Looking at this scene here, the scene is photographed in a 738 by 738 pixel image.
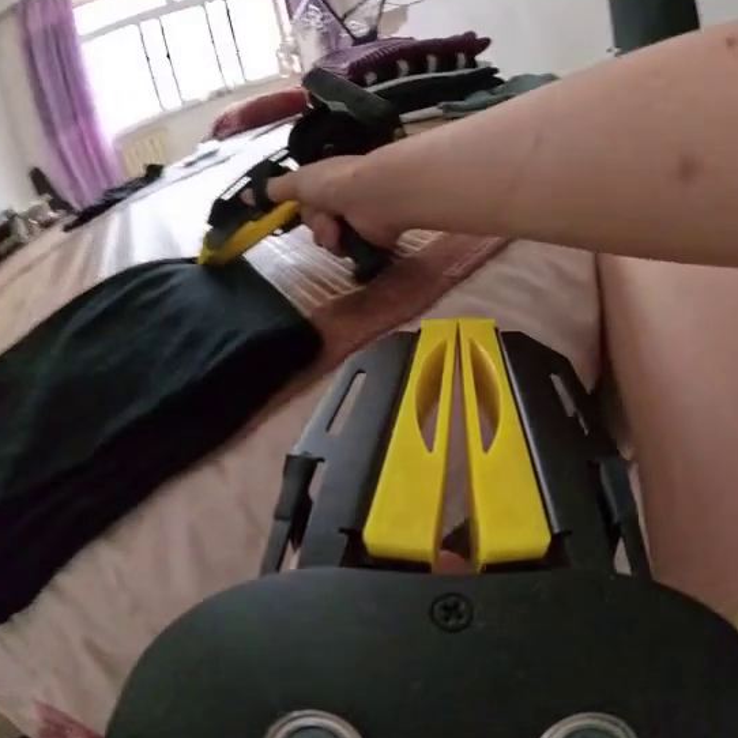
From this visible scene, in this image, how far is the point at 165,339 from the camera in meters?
0.365

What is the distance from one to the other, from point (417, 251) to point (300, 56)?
4912 mm

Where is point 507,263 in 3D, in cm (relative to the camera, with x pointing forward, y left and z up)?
(36.2, -13.8, 10.7)

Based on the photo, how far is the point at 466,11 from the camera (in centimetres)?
261.1

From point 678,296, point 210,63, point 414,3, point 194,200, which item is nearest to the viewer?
point 678,296

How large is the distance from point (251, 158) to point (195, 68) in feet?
15.377

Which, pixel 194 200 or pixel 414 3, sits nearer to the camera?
pixel 194 200

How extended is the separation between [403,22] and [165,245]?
3950 mm

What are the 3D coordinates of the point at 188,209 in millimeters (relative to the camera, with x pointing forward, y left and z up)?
(910, 488, 396)

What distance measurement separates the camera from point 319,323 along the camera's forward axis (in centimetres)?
37.1

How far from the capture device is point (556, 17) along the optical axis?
6.699 ft

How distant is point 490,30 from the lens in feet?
8.464

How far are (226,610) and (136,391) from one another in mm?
334

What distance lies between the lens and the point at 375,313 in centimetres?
35.8

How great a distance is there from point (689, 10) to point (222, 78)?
532.6 cm

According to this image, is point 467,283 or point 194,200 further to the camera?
point 194,200

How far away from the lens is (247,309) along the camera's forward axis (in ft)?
1.201

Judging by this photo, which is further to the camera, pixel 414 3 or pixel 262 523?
pixel 414 3

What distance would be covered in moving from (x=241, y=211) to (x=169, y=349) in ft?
0.591

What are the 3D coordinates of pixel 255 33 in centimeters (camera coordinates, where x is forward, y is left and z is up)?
(393.5, 182.4, 440.5)

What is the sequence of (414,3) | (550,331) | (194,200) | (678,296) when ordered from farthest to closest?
1. (414,3)
2. (194,200)
3. (550,331)
4. (678,296)

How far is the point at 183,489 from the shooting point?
0.291 meters

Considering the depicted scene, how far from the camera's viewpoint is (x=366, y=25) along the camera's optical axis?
297.3cm
